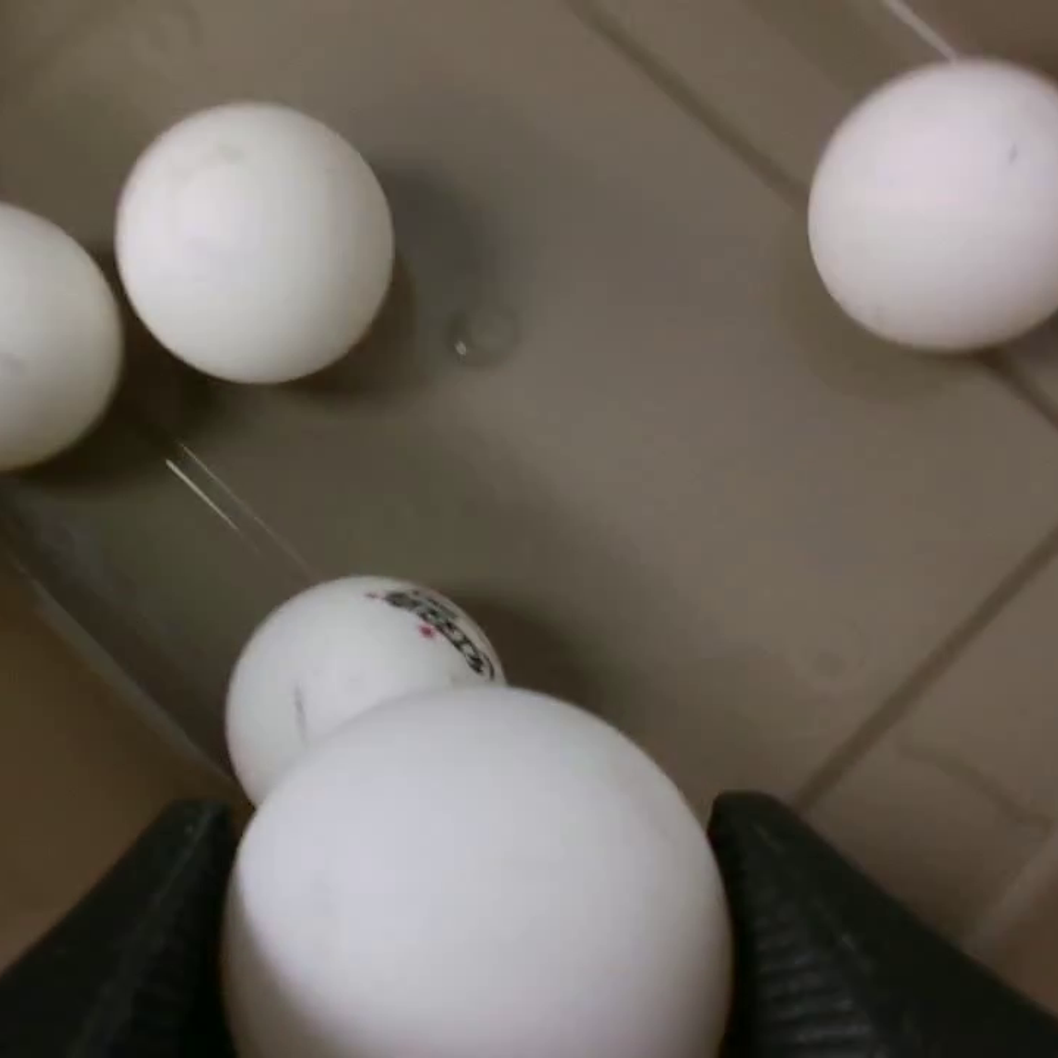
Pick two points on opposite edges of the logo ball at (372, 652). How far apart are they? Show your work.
Physical size: about 3.8 cm
Opposite edges: (225, 725), (461, 609)
Size in pixels = sqrt((461 - 225)^2 + (725 - 609)^2) = 263 px
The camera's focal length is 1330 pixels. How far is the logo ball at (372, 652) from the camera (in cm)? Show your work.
Depth = focal length * physical size / size in pixels = 1330 * 3.8 / 263 = 19.2 cm
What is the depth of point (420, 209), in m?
0.232
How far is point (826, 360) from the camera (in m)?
0.221
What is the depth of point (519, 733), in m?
0.104
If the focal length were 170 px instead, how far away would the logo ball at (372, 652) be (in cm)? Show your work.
Depth = focal length * physical size / size in pixels = 170 * 3.8 / 263 = 2.5 cm
